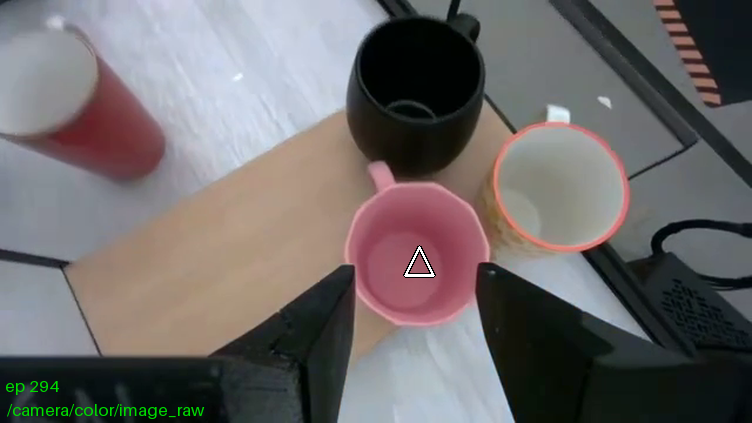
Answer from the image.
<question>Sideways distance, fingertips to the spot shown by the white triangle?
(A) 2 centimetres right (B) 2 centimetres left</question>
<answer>(A)</answer>
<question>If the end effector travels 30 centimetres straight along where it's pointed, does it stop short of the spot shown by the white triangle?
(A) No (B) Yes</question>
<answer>(A)</answer>
